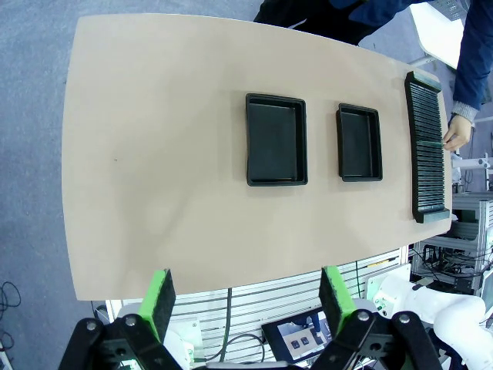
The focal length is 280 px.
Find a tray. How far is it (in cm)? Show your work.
Location: (276, 119)
Edge pixels: (248, 140), (305, 139)
Apparent size = √((305 − 248)² + (140 − 139)²) = 57 px
Real size ≈ 12.7 cm
Distance = focal length × real size ÷ apparent size = 280 × 12.7 ÷ 57 = 62.4 cm
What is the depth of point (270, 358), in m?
0.749
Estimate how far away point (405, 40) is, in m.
2.049
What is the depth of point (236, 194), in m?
0.567
